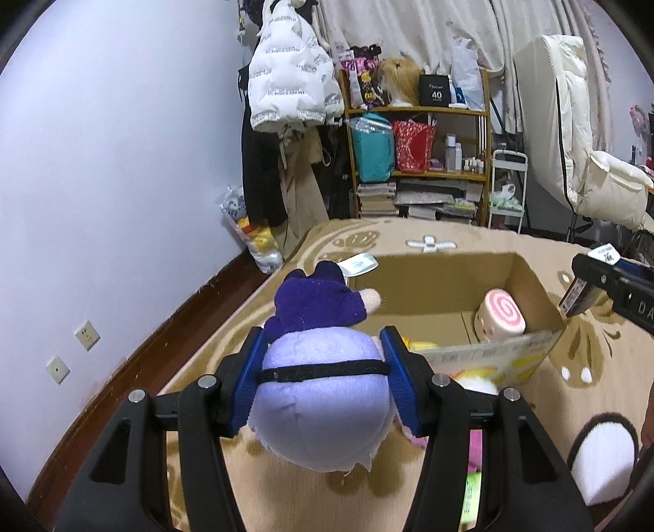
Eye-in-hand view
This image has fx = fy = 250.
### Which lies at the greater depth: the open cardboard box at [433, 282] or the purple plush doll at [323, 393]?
Between the open cardboard box at [433, 282] and the purple plush doll at [323, 393], the object deeper in the scene is the open cardboard box.

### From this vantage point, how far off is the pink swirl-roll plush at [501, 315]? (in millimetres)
The camera sees the pink swirl-roll plush at [501, 315] at a depth of 260 mm.

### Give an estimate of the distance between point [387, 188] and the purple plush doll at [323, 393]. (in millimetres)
The 3D distance between point [387, 188] and the purple plush doll at [323, 393] comes to 1199 mm.

